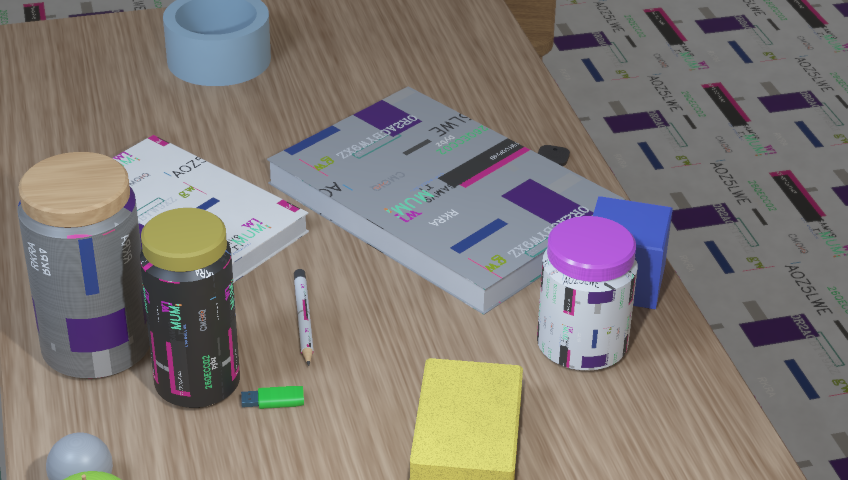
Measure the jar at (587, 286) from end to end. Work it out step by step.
Actual size ≈ 11.2 cm
Endpoints: (580, 370), (594, 216)
Size in the image = √((594 - 580)² + (370 - 216)²) = 155 px
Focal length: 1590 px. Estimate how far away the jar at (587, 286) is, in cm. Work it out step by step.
Depth = focal length × actual size / size in the image = 1590 × 11.2 / 155 = 114.9 cm
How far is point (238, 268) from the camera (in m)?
1.234
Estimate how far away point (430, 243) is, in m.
1.236
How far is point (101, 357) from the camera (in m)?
1.122
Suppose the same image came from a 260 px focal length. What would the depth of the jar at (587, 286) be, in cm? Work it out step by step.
Depth = focal length × actual size / size in the image = 260 × 11.2 / 155 = 18.8 cm
